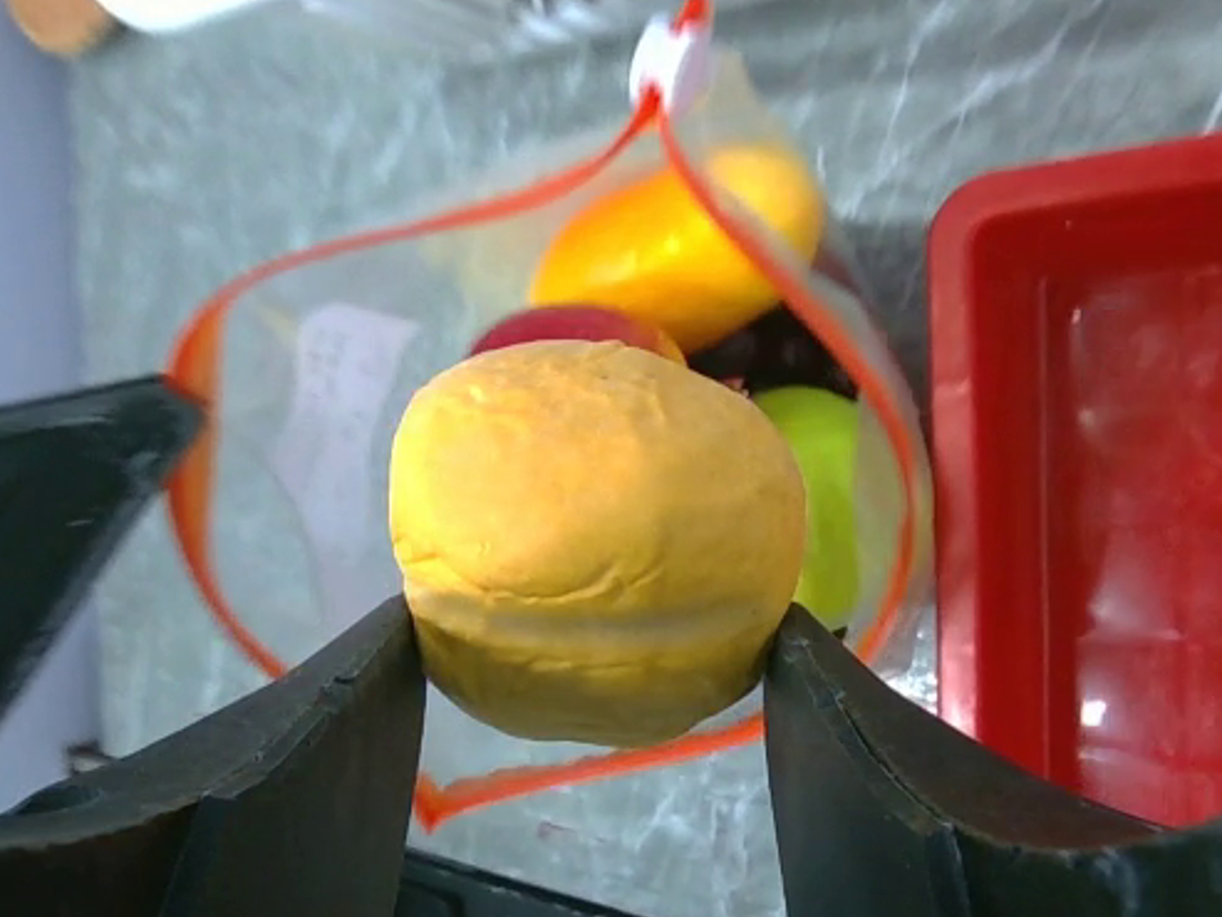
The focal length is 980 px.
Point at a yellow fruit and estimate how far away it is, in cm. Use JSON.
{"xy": [596, 506], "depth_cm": 12.0}
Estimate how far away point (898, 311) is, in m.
0.372
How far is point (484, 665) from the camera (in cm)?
12.6
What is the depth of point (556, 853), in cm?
48.2
